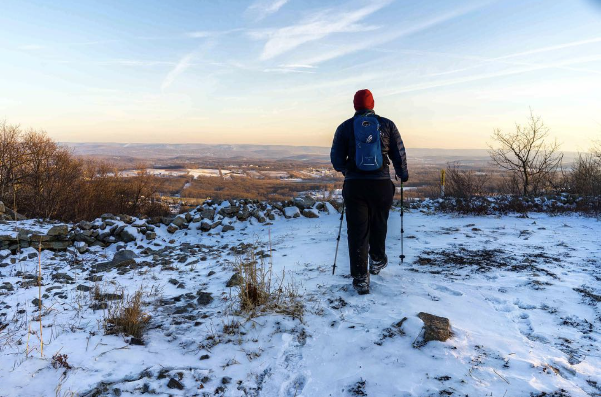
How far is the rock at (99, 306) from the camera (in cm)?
354.0
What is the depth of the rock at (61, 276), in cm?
483.2
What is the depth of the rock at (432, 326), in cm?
265.2
